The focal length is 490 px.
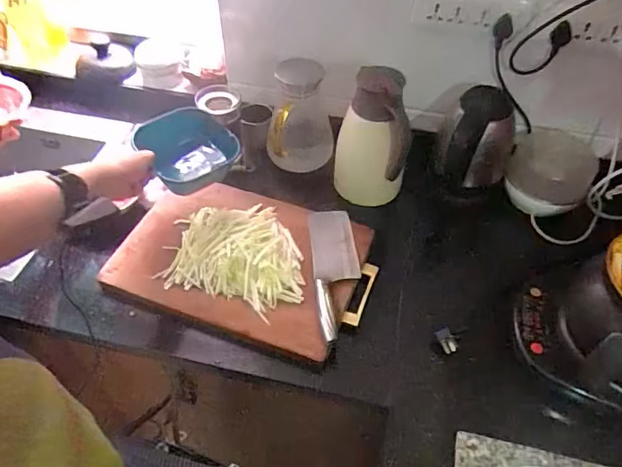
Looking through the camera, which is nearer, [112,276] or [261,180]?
[112,276]

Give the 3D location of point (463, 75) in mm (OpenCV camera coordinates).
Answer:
(280, -291, 899)

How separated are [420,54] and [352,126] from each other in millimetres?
206

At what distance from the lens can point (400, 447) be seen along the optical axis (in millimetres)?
673

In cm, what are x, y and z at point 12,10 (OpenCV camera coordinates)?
(-67.3, -50.2, 110.3)

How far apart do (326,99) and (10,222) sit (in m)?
0.654

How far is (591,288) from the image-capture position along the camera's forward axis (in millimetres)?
710

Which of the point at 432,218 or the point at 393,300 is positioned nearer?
the point at 393,300

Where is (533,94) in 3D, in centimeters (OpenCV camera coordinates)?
(40.9, -25.5, 89.9)

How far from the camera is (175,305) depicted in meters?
0.769

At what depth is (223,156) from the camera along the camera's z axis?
86.3cm

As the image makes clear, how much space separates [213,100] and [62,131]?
407mm

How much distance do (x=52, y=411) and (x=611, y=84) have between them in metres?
0.940

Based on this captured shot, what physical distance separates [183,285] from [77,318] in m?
0.174

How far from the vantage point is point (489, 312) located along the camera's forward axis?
0.791m

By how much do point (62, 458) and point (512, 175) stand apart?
840 millimetres

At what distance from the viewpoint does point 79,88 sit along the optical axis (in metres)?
1.143

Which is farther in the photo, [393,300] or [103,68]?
[103,68]

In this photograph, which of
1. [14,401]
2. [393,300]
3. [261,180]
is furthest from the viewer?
[261,180]

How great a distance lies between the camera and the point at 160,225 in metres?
0.871

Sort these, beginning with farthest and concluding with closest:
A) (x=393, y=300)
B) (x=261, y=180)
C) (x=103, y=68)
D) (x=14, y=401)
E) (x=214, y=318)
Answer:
1. (x=103, y=68)
2. (x=261, y=180)
3. (x=393, y=300)
4. (x=214, y=318)
5. (x=14, y=401)

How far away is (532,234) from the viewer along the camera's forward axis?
2.967ft

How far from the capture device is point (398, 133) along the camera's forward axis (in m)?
0.807
